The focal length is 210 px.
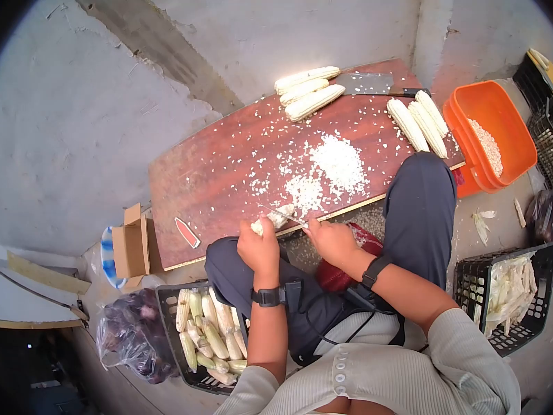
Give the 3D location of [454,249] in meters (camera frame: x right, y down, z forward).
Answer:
(0.700, 0.165, 0.602)

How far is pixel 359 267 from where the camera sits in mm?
357

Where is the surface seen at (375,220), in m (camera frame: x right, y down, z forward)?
(0.361, 0.047, 0.714)

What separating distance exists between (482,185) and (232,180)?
0.73m

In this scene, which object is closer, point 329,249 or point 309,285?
point 329,249

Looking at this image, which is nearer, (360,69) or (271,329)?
(271,329)

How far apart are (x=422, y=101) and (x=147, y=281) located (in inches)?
56.96

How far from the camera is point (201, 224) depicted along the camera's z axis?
1.924ft

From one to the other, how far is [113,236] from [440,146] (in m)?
1.32

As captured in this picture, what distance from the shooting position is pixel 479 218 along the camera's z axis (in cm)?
56.3

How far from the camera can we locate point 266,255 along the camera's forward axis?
38.3cm

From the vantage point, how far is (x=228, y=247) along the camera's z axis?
1.460 ft

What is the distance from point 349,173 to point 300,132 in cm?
17.4

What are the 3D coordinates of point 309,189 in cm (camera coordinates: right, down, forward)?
(8.0, -4.5, 51.3)

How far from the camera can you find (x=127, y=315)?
703mm

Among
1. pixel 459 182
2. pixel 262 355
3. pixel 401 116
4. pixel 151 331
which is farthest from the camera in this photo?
pixel 151 331

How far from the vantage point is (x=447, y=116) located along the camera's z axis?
418mm

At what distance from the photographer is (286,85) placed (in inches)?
20.78

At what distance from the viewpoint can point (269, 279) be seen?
38.0 cm

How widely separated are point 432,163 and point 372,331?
33.9 cm

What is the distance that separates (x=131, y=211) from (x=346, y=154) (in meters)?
0.95

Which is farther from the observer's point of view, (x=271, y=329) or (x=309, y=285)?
(x=309, y=285)

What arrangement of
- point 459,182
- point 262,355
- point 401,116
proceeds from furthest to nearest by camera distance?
point 459,182 → point 401,116 → point 262,355
